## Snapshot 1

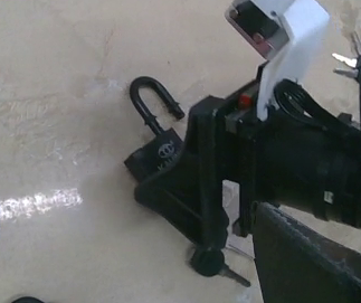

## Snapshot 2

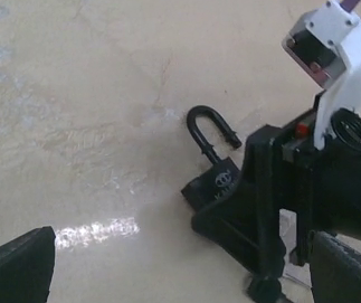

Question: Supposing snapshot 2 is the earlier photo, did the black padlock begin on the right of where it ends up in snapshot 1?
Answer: yes

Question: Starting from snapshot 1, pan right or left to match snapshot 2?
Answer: left

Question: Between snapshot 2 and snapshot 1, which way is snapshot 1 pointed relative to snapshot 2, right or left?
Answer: right

